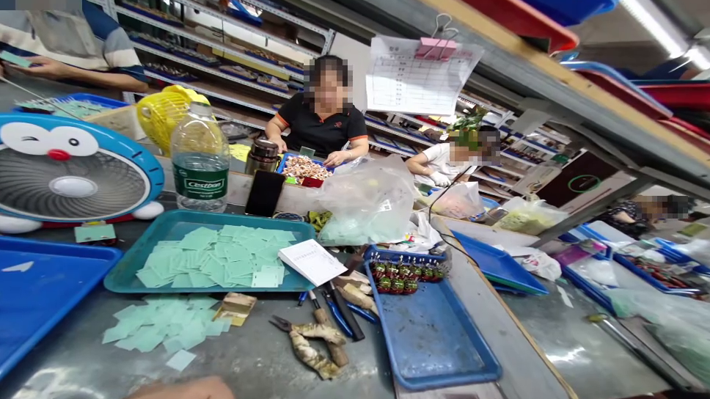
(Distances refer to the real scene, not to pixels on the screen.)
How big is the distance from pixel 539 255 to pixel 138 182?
1.299 metres

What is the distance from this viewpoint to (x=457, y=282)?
0.613 metres

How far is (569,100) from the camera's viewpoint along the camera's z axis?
14.62 inches

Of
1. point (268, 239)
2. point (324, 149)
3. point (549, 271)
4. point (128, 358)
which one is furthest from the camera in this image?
point (324, 149)

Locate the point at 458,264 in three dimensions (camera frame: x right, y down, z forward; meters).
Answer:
(0.286, 0.241, 0.630)

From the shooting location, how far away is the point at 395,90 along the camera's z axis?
0.320 m

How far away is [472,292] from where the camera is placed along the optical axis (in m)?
0.563

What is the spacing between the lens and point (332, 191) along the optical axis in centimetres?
56.9

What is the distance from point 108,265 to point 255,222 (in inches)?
10.78

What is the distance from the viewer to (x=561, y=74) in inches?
13.52

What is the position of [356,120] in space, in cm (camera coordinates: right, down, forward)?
(0.5, -53.1, 125.8)

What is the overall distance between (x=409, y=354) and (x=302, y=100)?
4.604ft

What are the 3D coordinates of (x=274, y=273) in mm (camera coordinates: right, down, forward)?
(-166, 200, 450)

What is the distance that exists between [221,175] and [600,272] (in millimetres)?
1552

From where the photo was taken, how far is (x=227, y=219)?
21.96 inches

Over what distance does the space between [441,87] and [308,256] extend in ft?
1.464

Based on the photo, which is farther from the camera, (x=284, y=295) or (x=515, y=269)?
(x=515, y=269)

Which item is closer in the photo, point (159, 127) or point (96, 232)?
point (96, 232)

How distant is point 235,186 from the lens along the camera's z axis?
0.619 m

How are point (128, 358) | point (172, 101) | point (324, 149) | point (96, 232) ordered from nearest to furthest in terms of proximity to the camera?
point (128, 358) → point (96, 232) → point (172, 101) → point (324, 149)

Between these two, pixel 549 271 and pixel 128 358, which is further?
pixel 549 271

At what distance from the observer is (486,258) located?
84.4 centimetres

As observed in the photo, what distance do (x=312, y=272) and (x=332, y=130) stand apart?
3.434ft
